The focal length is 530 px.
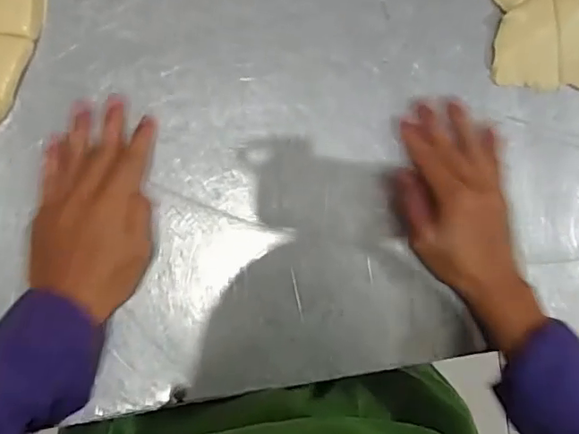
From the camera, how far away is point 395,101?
0.411 meters

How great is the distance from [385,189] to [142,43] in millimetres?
214

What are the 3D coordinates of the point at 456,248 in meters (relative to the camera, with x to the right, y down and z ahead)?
(0.118, 0.022, 0.363)

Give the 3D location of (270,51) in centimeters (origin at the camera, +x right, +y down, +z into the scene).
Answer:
(-1.3, -12.9, 41.1)

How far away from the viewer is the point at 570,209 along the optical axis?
41.1 centimetres

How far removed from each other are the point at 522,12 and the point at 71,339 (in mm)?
410

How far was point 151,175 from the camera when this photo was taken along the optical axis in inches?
15.91

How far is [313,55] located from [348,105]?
0.158ft

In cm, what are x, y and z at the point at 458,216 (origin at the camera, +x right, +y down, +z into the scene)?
(11.9, -0.1, 36.1)

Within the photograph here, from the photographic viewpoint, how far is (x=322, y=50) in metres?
0.411

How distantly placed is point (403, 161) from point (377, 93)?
59 mm

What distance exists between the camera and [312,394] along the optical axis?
0.394 metres

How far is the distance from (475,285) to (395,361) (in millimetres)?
88

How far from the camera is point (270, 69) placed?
0.410 m

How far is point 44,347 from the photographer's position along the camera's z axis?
1.144 feet

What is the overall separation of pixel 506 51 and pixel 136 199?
30.8cm

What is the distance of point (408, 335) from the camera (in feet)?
1.318

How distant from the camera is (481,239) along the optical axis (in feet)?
1.181
